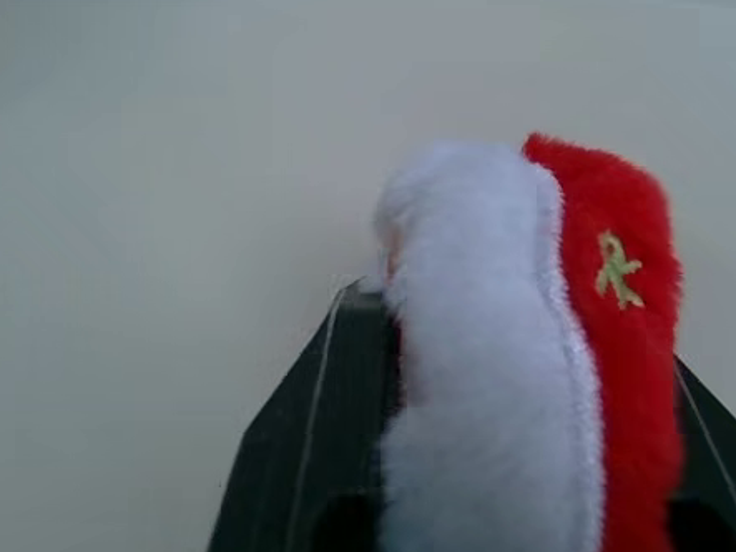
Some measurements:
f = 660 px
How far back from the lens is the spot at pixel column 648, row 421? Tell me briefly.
6.0 cm.
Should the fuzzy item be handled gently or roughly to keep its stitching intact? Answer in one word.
Gently
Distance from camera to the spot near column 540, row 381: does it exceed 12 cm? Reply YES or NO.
NO.
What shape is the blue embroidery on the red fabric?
It's yellow-green, not blue; a small letter-like figure
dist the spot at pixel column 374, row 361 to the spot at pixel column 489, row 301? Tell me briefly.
Just about 1.3 cm.
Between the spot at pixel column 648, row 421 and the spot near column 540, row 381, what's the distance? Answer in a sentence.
The distance is about 1.1 cm.
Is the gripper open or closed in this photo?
Open, around a plush item
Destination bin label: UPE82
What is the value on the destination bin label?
The destination bin label reads UPE82.
